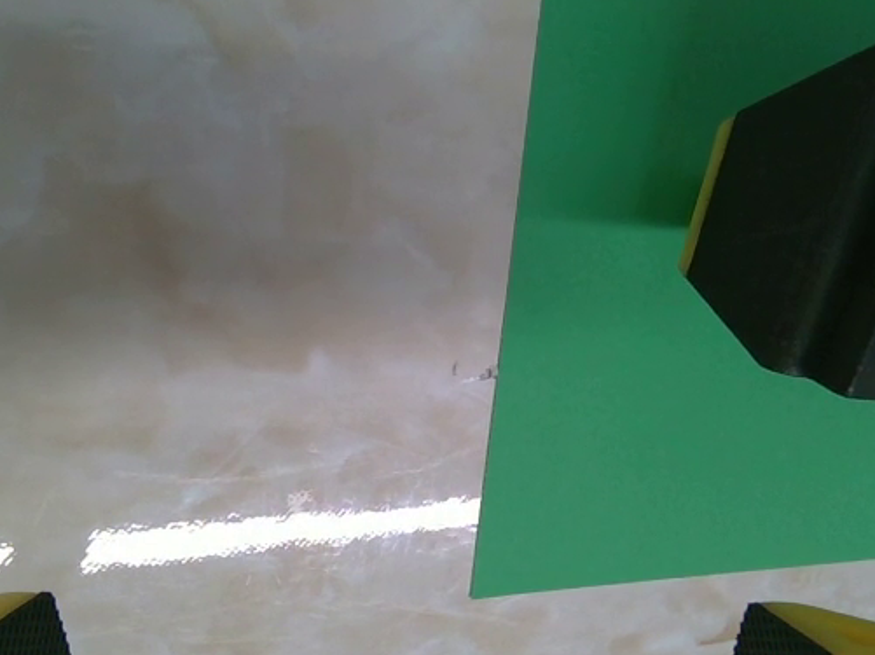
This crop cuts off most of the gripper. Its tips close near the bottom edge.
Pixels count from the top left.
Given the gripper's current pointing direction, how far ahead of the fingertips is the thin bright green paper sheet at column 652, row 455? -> 98 millimeters
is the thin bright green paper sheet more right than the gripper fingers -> yes
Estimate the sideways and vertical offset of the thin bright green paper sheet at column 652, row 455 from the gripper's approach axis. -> right by 72 millimeters and down by 33 millimeters
